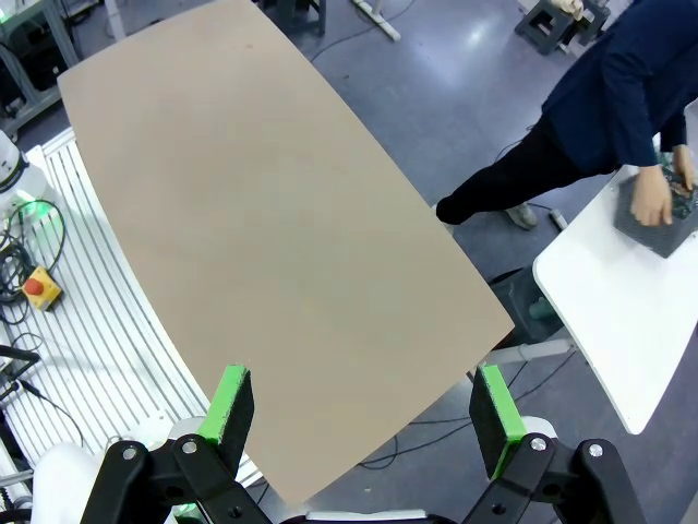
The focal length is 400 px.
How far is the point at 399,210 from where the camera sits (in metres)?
0.838

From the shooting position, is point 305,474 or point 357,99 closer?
point 305,474

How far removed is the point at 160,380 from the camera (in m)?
0.776

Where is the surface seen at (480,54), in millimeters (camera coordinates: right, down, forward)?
(892, -1485, 2342)

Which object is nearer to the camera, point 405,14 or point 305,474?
point 305,474

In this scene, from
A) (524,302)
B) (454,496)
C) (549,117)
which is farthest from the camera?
(454,496)

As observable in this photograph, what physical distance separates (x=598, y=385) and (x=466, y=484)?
3.071ft

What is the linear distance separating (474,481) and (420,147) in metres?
1.669

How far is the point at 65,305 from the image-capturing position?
76.8 centimetres

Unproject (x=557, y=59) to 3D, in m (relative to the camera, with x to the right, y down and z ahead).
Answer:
(1.674, -1.702, 2.572)

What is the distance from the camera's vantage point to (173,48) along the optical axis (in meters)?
0.854

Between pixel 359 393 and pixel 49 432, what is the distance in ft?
2.427

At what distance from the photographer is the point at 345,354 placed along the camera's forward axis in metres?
0.730

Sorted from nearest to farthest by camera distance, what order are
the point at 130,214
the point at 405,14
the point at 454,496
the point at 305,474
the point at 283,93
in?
the point at 305,474
the point at 130,214
the point at 283,93
the point at 454,496
the point at 405,14

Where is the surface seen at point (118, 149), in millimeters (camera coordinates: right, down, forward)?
(-520, -271, 751)

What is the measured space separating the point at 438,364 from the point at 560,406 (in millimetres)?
1416

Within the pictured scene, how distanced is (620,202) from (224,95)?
116.1cm

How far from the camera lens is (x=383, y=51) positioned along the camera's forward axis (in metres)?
2.151

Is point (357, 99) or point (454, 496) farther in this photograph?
point (357, 99)

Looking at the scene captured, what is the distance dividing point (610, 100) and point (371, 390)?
2.915 ft

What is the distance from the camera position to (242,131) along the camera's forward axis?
2.684 feet

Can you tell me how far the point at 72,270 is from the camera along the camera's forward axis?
0.794 metres

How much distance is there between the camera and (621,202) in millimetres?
1015
